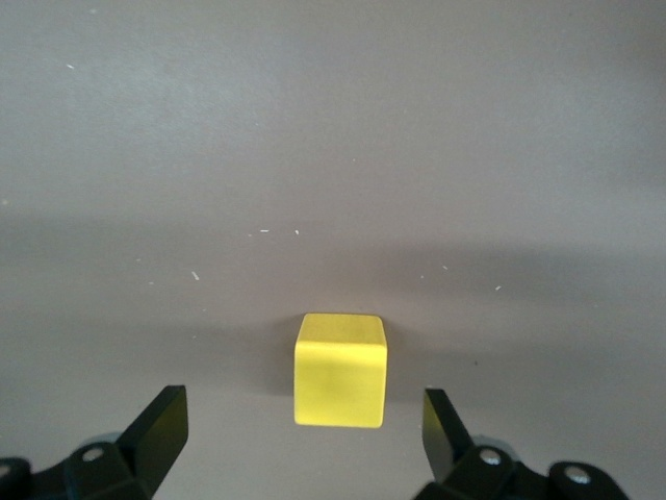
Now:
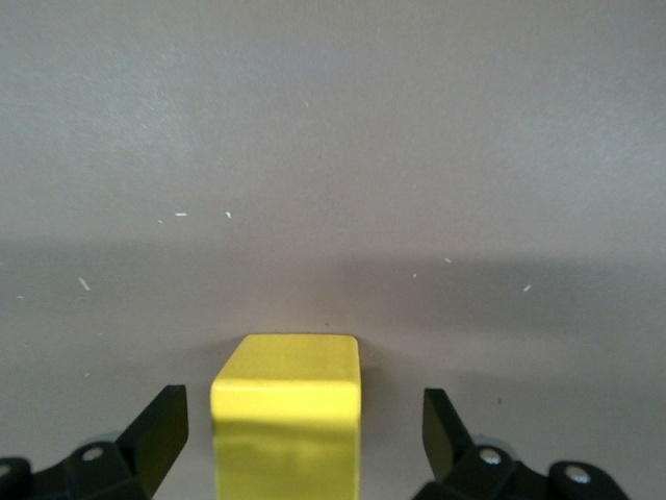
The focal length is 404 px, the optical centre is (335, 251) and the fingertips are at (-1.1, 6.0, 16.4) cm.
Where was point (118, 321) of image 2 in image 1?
[217, 301]
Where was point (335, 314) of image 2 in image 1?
[366, 298]
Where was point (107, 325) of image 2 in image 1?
[209, 304]
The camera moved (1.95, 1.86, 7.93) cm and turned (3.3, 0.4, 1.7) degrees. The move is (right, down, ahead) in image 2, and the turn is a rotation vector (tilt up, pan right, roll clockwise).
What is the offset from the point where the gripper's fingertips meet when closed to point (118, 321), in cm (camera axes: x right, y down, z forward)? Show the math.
Same point in image 1: (217, 301)
Lens distortion: small
Corrected for the turn = (217, 301) rotated by (-3.3, -0.4, -1.7) degrees = (215, 329)
Parallax in x = 215 - 118 = 97 px
Pixels from centre = 215 - 335 = -120 px
Depth = (focal length * move right - pixels from centre * move ahead) / parallax = (404 * 1.95 - (-120) * 7.93) / 97 = (787.8 - (-951.6)) / 97 = 1739.4 / 97 = 17.9 cm
Right of the camera = (x - centre x) * depth / focal length = (118 - 335) * 17.9 / 404 = -9.6 cm
Down from the camera = (y - centre y) * depth / focal length = (321 - 251) * 17.9 / 404 = 3.1 cm
From the fingertips = (right, down, depth) - fingertips = (-9.6, 3.1, 17.9) - (-1.1, 6.0, 16.4) = (-8.5, -2.9, 1.5) cm
Between the fingers? no
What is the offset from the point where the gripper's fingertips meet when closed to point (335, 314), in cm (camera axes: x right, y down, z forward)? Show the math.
Same point in image 1: (366, 298)
Lens distortion: small
Corrected for the turn = (366, 298) rotated by (-3.3, -0.4, -1.7) degrees = (365, 321)
Parallax in x = 365 - 335 = 30 px
Pixels from centre = 365 - 335 = 30 px
Depth = (focal length * move right - pixels from centre * move ahead) / parallax = (404 * 1.95 - 30 * 7.93) / 30 = (787.8 - 237.9) / 30 = 549.9 / 30 = 18.3 cm
Right of the camera = (x - centre x) * depth / focal length = (335 - 335) * 18.3 / 404 = 0.0 cm
Down from the camera = (y - centre y) * depth / focal length = (314 - 251) * 18.3 / 404 = 2.9 cm
From the fingertips = (right, down, depth) - fingertips = (0.0, 2.9, 18.3) - (-1.1, 6.0, 16.4) = (1.1, -3.1, 1.9) cm
Between the fingers? no
